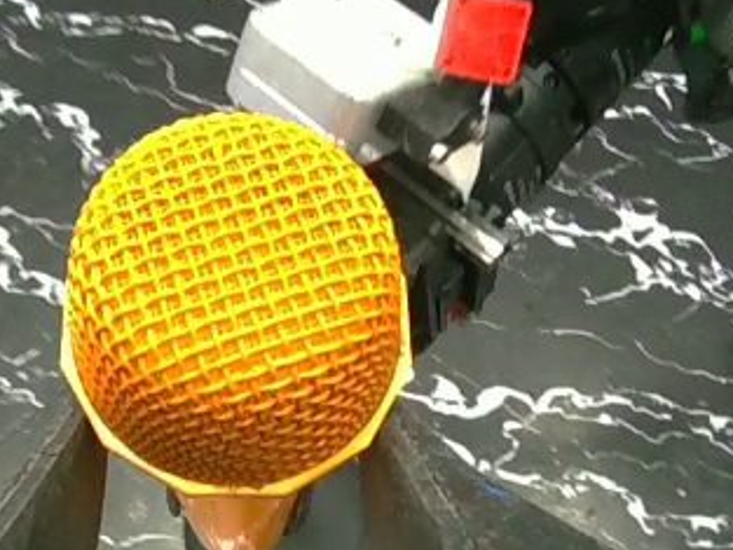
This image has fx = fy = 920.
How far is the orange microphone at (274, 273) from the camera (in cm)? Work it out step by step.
Physical span ≈ 4.8 cm
Opposite edges: (105, 443), (368, 180)
Span in the image = sqrt((368 - 105)^2 + (443 - 180)^2) = 372 px
Depth = focal length * physical span / span in the image = 920 * 4.8 / 372 = 11.9 cm
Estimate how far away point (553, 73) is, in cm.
29.3
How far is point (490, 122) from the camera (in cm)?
29.1
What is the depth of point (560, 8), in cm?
26.9
